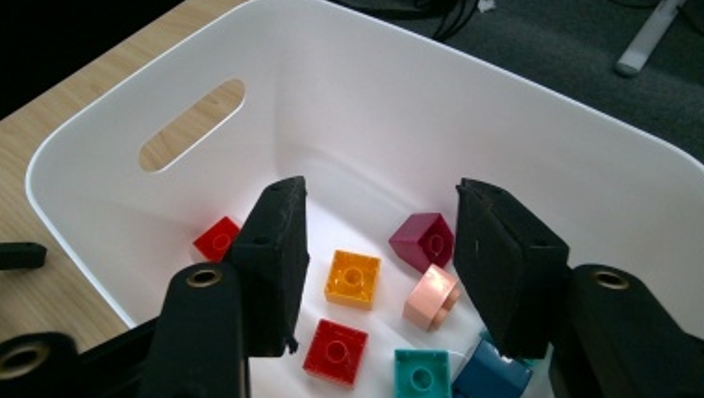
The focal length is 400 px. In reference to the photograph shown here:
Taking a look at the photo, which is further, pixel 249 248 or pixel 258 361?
pixel 258 361

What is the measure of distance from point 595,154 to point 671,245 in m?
0.049

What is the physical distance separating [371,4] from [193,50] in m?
1.489

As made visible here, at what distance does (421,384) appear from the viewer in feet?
0.779

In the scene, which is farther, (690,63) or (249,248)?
(690,63)

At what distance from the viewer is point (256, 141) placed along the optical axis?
30.3 centimetres

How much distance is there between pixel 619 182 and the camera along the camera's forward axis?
18.4cm

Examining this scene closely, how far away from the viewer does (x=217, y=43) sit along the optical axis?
234 millimetres

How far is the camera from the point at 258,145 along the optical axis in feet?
1.004

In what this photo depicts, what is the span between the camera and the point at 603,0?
4.966 ft

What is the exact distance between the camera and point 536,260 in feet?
0.241

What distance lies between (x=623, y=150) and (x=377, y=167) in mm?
172

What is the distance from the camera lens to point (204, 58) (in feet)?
0.763

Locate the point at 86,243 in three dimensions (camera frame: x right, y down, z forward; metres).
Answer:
(-0.121, 0.020, 0.181)

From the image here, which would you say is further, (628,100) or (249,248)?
(628,100)

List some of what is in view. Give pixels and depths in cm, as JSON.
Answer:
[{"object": "bin", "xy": [532, 150], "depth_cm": 20.8}]

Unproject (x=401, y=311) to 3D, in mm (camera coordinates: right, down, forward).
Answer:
(34, 78, 277)

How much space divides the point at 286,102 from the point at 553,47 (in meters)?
1.406
